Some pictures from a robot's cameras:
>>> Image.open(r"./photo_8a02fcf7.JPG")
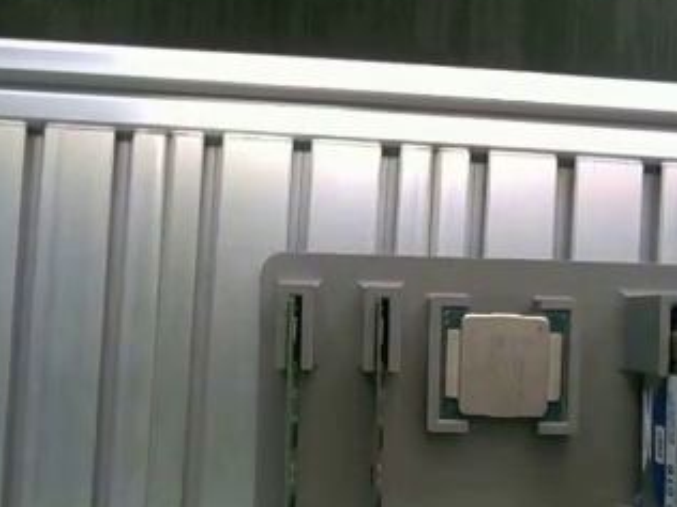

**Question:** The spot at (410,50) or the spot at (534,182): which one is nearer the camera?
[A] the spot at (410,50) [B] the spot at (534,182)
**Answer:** B

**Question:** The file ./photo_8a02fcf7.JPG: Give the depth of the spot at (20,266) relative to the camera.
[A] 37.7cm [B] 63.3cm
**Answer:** A

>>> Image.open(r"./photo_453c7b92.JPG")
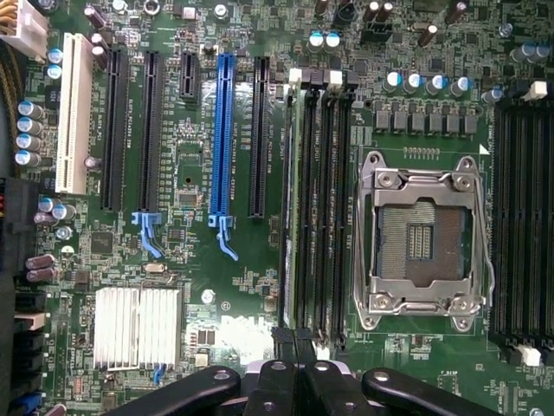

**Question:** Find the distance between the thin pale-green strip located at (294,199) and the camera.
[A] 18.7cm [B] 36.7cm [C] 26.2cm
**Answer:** A

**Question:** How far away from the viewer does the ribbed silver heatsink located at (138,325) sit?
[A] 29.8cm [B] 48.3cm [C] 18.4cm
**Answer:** C

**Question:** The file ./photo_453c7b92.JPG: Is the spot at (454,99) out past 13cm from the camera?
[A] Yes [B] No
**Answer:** A

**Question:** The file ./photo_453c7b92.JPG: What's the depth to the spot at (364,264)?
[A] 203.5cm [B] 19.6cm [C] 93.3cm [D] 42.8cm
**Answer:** B

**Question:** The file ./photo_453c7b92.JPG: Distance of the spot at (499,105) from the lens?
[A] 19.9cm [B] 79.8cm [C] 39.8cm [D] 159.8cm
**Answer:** A

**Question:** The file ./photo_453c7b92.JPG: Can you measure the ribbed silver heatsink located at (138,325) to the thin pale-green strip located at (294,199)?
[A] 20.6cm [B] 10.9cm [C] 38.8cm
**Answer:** B

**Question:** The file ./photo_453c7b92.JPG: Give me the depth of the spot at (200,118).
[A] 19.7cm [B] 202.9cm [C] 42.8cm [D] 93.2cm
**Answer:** A

